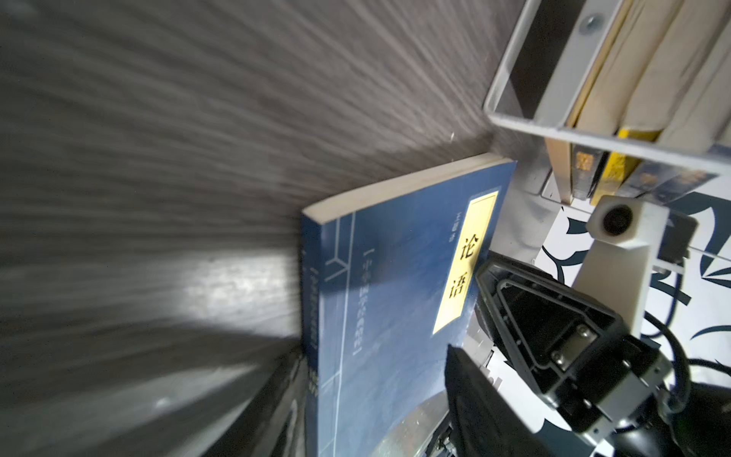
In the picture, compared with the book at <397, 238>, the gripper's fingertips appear lower.
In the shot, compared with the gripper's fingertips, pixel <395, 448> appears lower.
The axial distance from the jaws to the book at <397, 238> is 1.6 cm.
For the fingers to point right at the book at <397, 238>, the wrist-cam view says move up.
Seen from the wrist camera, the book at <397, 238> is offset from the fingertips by 0.9 cm to the right.
